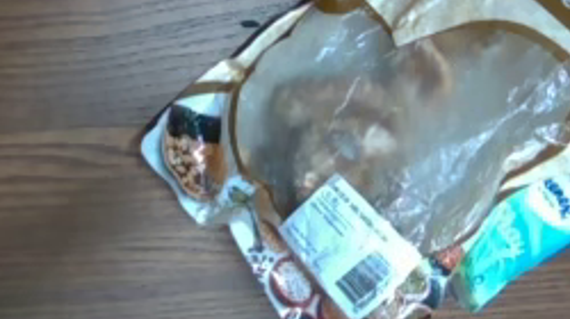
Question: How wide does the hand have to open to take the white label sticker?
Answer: Roughly 4.7 cm.

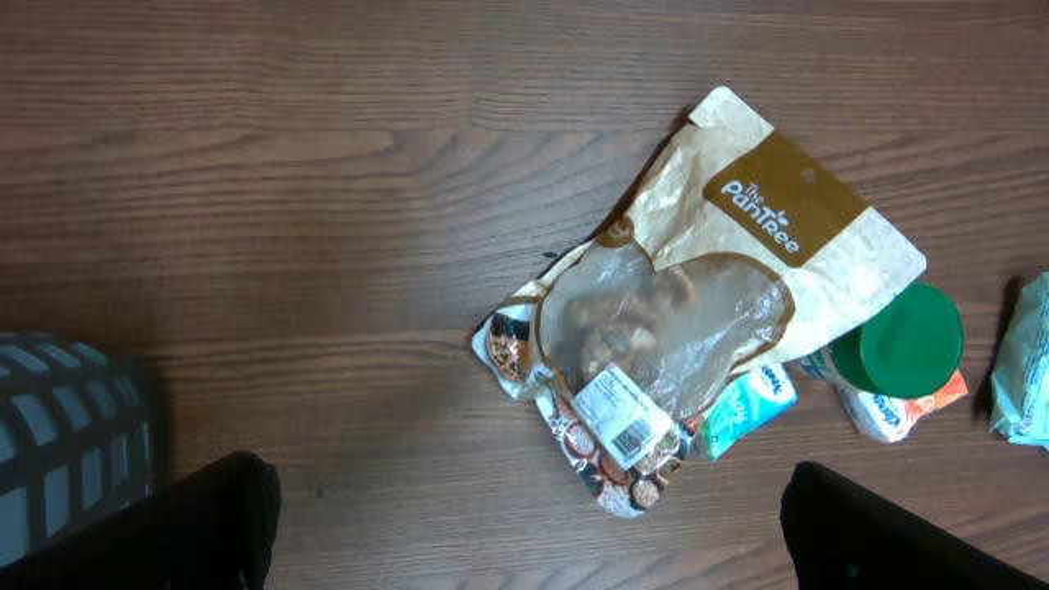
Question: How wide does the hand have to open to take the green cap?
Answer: Roughly 6.8 cm.

